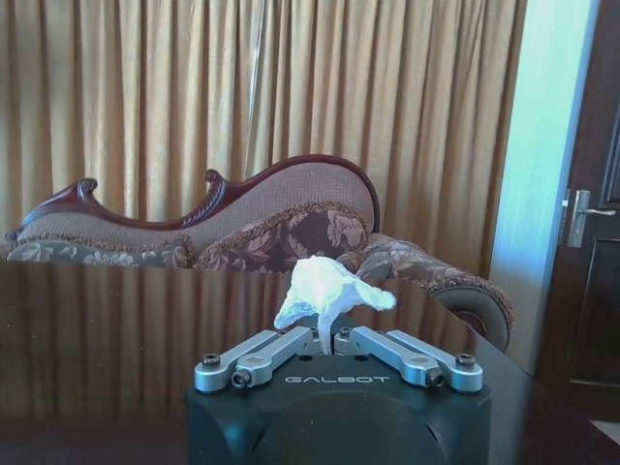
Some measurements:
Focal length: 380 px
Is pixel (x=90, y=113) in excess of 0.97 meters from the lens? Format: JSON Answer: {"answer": true}
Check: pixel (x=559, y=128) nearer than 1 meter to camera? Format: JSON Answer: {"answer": false}
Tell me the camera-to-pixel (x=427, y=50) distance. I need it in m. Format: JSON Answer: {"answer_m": 2.31}
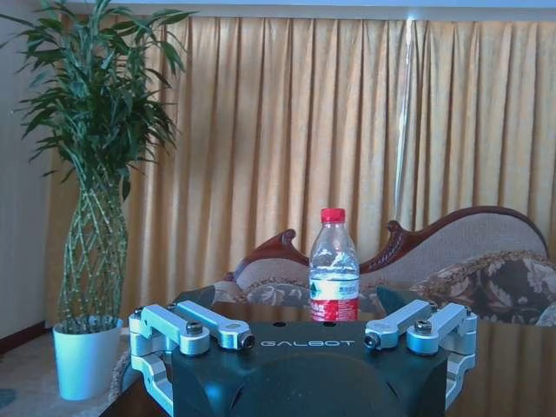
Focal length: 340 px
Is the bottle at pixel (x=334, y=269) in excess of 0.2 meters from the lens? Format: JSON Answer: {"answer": true}
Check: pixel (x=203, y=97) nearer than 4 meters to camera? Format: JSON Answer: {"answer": true}
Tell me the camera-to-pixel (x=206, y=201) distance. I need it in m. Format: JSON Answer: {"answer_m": 2.46}
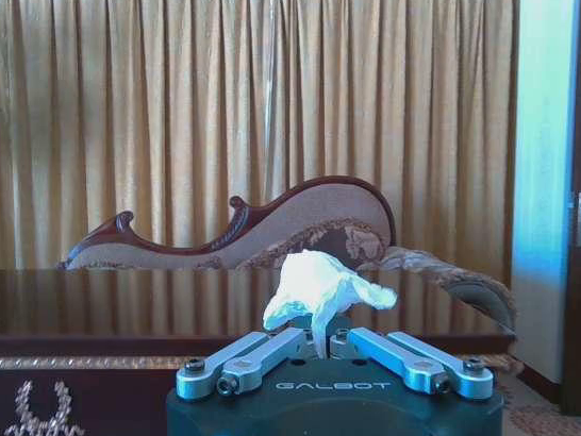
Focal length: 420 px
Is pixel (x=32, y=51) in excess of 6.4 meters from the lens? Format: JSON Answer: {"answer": false}
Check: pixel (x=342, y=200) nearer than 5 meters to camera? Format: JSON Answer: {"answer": true}
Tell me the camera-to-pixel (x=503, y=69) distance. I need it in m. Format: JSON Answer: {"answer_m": 2.65}
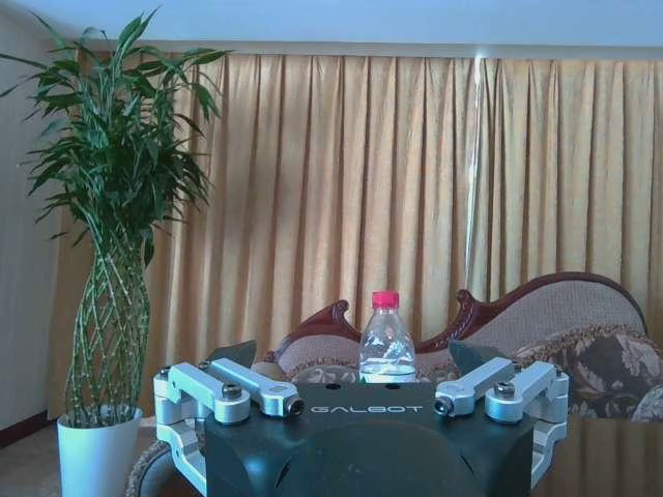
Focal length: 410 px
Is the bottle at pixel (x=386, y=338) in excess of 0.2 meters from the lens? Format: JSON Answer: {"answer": true}
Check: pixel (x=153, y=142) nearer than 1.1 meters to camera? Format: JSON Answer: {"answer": false}
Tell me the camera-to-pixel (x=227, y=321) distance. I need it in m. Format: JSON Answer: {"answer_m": 2.47}
